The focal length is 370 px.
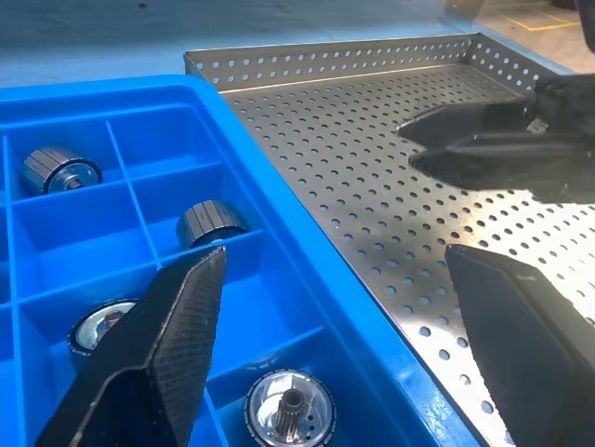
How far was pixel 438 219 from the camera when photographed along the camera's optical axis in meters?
0.26

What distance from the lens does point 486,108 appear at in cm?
19.6

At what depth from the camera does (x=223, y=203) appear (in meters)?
0.19

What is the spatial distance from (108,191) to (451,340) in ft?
0.63

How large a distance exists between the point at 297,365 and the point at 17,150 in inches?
7.45

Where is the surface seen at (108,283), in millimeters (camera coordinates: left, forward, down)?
(77, 147, 23)

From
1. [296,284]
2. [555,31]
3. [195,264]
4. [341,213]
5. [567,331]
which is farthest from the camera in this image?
[555,31]

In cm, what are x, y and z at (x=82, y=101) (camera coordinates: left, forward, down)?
(12.2, 20.2, -7.0)

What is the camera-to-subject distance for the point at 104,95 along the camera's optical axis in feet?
0.68

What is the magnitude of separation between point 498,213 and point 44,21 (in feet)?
1.53

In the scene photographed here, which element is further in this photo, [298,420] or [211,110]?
[211,110]

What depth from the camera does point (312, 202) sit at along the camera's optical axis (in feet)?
0.82

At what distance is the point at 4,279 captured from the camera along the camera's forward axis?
16.9 cm

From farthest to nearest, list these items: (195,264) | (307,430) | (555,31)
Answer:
(555,31), (307,430), (195,264)

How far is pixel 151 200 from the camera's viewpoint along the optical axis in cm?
19.8

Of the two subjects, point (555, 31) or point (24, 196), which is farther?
point (555, 31)

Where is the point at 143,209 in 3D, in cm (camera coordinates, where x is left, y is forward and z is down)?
(8.5, 19.9, -0.9)

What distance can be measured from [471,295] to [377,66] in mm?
381

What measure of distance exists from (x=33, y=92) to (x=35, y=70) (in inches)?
6.16

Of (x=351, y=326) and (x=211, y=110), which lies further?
(x=211, y=110)

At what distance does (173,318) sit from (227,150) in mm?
142

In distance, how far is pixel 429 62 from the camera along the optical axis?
45.2 centimetres

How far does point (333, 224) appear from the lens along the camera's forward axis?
23.9cm
